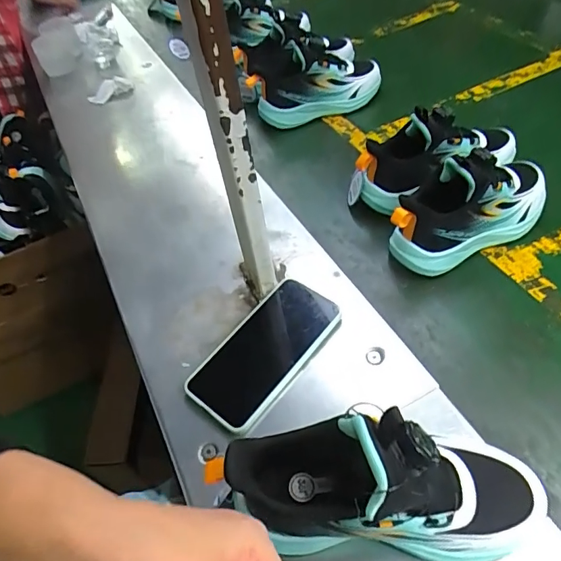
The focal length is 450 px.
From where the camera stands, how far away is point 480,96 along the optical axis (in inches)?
28.77

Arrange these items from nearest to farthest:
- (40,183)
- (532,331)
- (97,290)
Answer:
(532,331) → (40,183) → (97,290)

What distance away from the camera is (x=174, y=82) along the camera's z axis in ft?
2.776

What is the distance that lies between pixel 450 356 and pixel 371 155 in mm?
245

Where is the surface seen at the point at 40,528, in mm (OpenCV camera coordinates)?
(-111, 115, 209)

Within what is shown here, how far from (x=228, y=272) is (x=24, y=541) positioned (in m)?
0.353

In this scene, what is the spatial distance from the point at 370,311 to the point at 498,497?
20.6cm

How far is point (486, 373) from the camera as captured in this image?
0.429m

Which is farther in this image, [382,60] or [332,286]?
[382,60]

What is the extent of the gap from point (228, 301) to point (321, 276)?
0.105 m

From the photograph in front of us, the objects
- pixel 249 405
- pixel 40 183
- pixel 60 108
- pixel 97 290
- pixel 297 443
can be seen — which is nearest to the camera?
pixel 297 443

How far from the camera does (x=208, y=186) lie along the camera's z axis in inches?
25.53

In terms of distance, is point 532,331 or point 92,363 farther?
point 92,363

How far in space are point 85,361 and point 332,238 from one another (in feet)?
2.542

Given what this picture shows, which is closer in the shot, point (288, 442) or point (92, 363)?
point (288, 442)

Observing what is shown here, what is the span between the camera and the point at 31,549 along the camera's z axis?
0.681ft

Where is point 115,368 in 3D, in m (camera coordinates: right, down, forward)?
(-0.394, 0.211, 1.088)

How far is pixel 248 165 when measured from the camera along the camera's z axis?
36.6cm

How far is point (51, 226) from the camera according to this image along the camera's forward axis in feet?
2.959

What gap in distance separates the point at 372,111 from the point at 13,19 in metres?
0.822

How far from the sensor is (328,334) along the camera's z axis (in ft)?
1.479

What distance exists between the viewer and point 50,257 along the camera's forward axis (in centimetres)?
94.5

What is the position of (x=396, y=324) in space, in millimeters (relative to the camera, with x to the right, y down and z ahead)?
(123, 46, 480)
